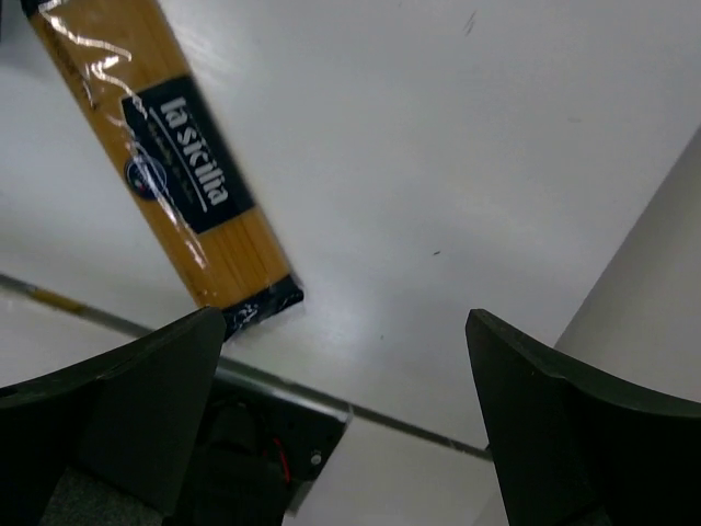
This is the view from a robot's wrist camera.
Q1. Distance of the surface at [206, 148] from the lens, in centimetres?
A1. 30.5 centimetres

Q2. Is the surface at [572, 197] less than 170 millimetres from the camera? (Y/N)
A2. N

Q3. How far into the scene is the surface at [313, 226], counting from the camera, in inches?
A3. 14.0 inches

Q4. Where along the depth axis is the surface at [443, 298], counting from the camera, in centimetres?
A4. 39.3 centimetres

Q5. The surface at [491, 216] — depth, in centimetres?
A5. 37.7 centimetres

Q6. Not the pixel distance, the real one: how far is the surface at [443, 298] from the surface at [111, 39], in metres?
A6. 0.320 metres

